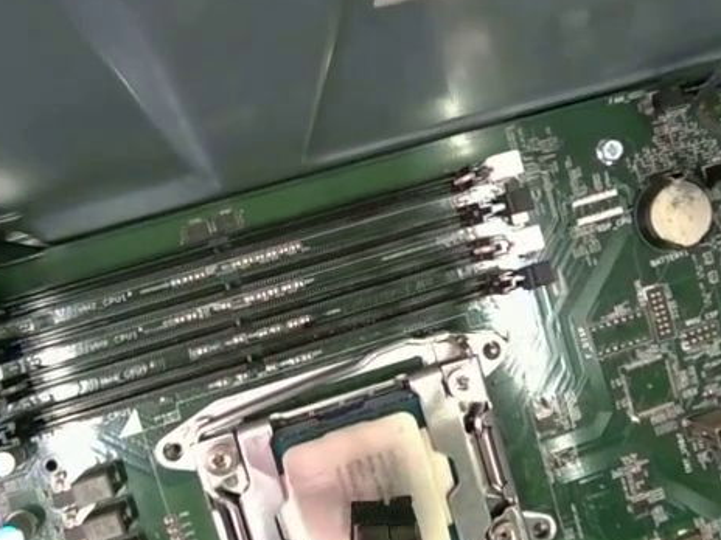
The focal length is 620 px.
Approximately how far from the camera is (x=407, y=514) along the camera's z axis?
0.486 feet

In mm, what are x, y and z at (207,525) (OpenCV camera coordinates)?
(-42, 71, 168)

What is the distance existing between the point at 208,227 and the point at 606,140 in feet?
0.39

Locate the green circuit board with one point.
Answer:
(662, 373)

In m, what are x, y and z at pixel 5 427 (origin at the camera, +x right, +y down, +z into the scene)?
(-0.089, 0.039, 0.150)

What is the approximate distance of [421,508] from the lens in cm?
16.9

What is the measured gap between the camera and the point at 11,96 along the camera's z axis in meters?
0.07

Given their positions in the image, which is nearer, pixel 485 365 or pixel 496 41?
pixel 496 41

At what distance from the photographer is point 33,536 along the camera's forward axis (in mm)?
160

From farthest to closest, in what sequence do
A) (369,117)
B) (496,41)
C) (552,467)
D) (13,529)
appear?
(552,467)
(13,529)
(369,117)
(496,41)

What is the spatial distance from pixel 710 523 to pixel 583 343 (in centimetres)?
7.1

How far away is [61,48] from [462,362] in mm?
134

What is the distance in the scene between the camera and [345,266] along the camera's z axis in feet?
0.57

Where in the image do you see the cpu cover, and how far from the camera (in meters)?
(229, 469), 0.164 meters

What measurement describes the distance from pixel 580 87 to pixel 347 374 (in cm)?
10.1

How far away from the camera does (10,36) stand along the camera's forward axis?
0.200 ft

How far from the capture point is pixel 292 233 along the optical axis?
0.560 feet

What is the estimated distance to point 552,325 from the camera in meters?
0.18

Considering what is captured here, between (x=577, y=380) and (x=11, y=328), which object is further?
(x=577, y=380)
